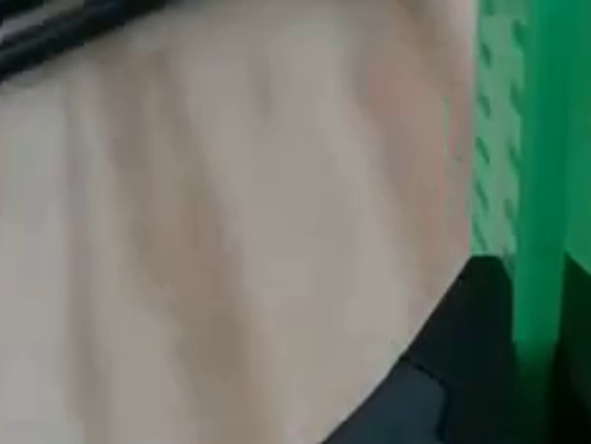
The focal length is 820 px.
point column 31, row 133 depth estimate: 58.5 centimeters
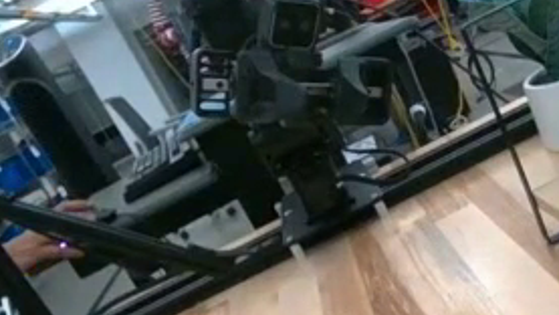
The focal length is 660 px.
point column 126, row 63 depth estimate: 391.2 centimeters
